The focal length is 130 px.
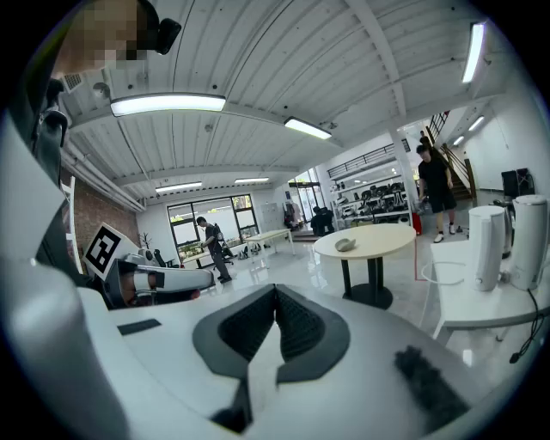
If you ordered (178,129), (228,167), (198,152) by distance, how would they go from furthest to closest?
(228,167)
(198,152)
(178,129)

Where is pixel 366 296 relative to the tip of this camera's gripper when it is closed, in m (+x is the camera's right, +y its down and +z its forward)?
(1.044, 0.824, 1.107)

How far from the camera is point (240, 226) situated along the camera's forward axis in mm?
5389

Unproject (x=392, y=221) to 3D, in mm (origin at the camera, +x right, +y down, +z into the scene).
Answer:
(2961, 3, 2704)

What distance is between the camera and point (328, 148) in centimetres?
374.8

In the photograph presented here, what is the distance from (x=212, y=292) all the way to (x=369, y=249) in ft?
9.41

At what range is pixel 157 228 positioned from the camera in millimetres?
3642

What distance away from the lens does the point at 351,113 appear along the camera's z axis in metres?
2.08

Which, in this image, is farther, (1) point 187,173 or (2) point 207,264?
(2) point 207,264

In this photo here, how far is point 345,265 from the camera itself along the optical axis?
132.3 cm

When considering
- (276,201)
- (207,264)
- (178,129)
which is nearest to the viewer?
(178,129)

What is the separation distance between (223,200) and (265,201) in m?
1.81

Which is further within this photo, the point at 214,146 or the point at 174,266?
the point at 174,266

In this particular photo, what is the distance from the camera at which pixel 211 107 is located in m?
1.12

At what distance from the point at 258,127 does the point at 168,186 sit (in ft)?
8.37

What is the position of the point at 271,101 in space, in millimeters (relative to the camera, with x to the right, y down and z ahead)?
(-104, -1881, 1609)

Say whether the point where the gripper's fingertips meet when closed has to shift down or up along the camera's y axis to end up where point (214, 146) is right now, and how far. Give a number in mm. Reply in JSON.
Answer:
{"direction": "up", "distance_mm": 1645}

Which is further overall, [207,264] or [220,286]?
[207,264]

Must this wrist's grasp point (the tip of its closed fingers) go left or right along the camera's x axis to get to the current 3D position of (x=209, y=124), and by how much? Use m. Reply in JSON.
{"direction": "left", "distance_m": 1.133}

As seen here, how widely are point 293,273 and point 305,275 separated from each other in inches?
11.65

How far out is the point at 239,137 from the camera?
2.34 metres

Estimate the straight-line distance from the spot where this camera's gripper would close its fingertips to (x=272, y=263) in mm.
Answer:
3493

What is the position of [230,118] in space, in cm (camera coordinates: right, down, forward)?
(-78.0, -171.0, 174.3)

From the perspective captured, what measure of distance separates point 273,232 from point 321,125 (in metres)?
3.00

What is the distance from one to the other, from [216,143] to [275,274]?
305.6 cm

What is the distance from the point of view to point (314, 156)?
13.906 feet

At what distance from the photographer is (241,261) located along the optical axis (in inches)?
165.00
